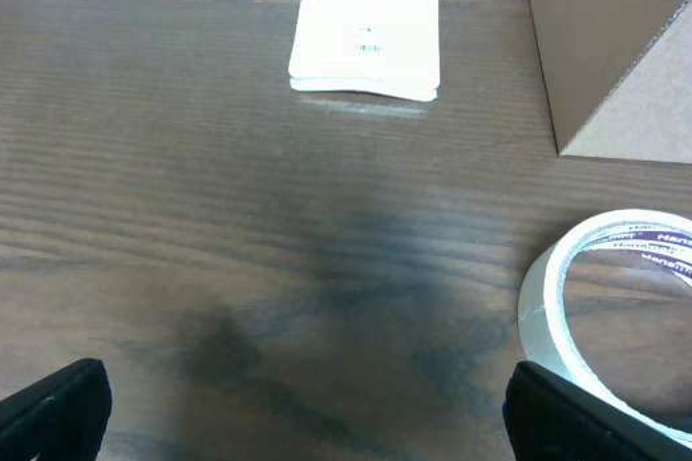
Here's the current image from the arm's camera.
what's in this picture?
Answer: A dark wood-grain surface seen between two black gripper fingers, with a roll of pale tape, part of a cardboard box and a small white stack with a barcode on it.
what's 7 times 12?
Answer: 84
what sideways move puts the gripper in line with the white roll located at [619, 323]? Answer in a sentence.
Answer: It comes to 132 mm to the right.
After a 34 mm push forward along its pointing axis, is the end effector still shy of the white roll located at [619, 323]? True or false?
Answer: true
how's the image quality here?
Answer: Slightly soft, but clear enough
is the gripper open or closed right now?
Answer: It's open, with the two fingers well apart.
